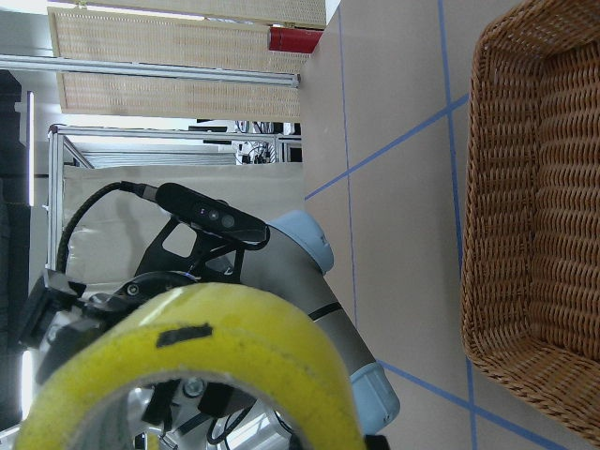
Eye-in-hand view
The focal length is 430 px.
farthest of the spot at [244, 42] and the spot at [114, 406]: spot at [244, 42]
additional distance the spot at [307, 37] beyond the spot at [492, 217] (metres): 0.789
the spot at [507, 292] camera range (metres): 0.455
